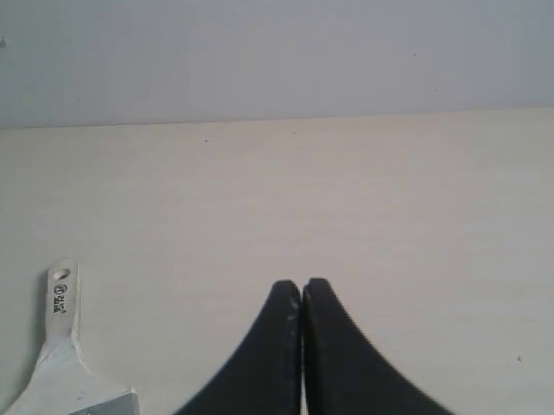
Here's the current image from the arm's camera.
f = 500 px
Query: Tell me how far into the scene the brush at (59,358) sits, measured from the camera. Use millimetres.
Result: 367 millimetres
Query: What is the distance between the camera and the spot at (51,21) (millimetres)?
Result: 624 millimetres
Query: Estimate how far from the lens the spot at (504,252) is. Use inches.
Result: 16.4 inches
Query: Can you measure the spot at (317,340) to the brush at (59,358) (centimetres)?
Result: 33.1 centimetres
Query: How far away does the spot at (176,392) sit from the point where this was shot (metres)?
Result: 0.336 metres
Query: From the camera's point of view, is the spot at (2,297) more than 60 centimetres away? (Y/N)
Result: N
